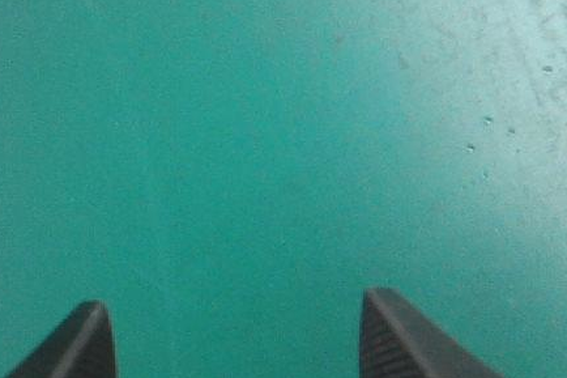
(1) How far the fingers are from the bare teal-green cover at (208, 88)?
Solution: That's about 22.2 cm.
